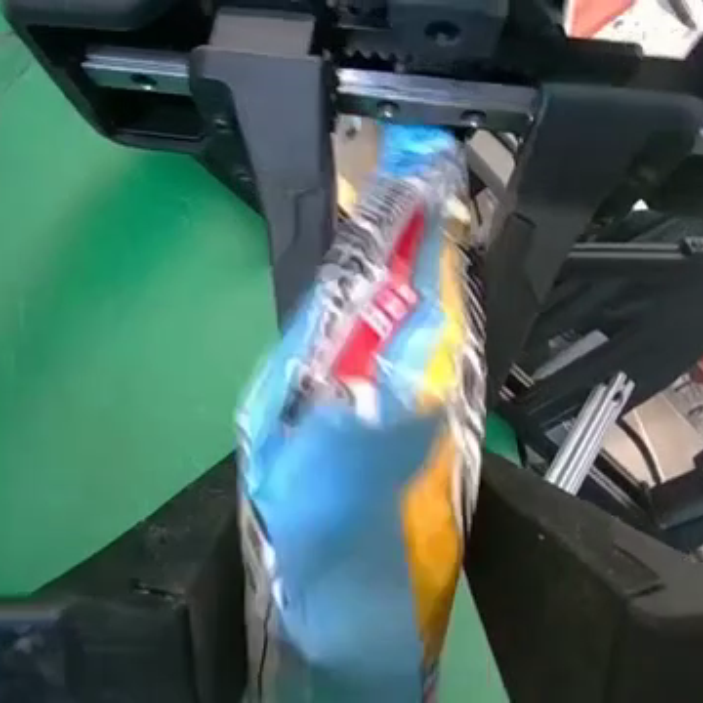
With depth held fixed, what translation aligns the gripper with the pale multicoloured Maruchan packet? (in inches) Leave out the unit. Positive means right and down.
(-0.1, -1.0)

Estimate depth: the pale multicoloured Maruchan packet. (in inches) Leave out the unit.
2.7

